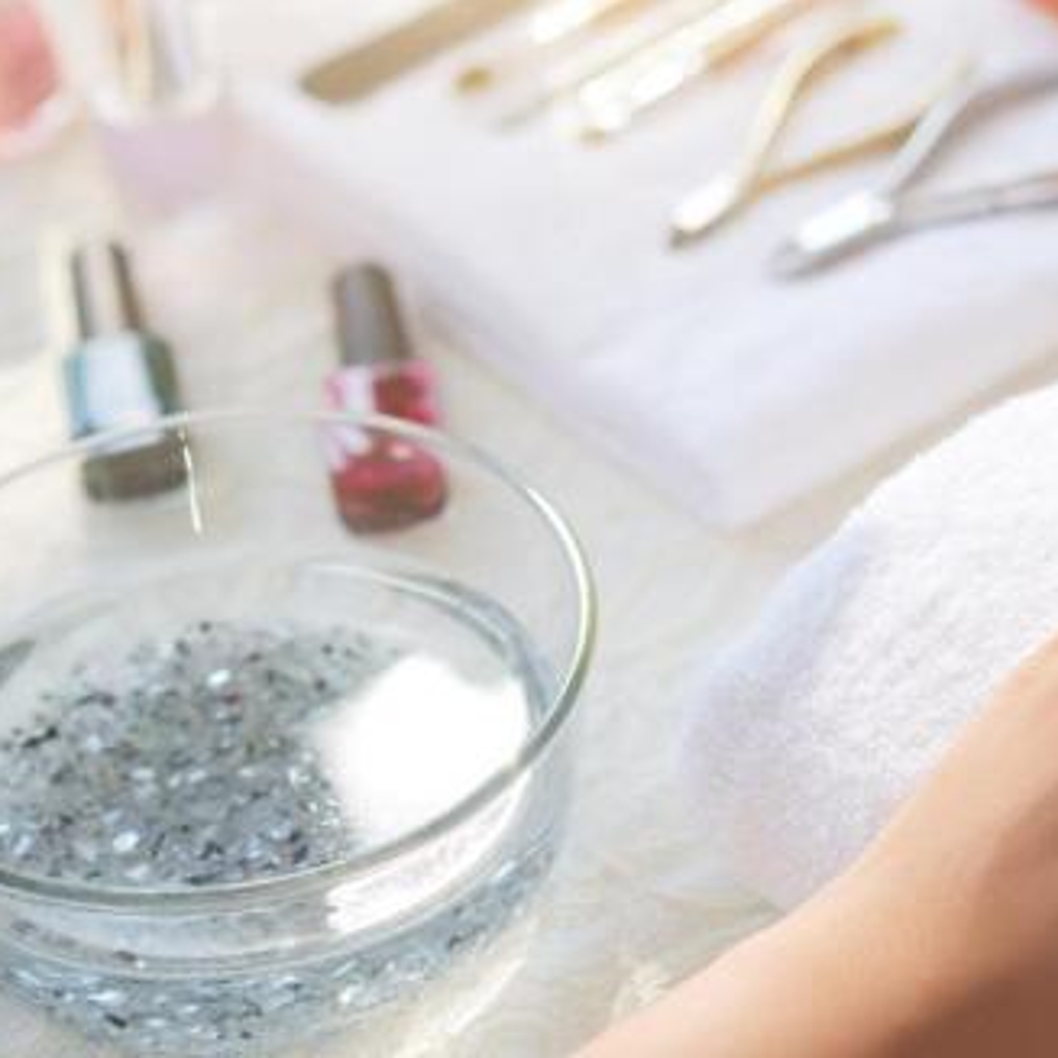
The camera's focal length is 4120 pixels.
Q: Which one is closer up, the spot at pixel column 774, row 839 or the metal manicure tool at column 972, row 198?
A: The spot at pixel column 774, row 839
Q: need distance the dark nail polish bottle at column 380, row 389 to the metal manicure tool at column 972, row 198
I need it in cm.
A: 14.3 centimetres
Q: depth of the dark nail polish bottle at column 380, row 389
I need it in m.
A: 0.923 metres
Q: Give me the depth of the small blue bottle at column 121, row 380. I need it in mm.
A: 925 millimetres
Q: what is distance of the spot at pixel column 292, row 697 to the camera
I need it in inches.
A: 32.3 inches
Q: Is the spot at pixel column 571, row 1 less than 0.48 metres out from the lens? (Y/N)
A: N
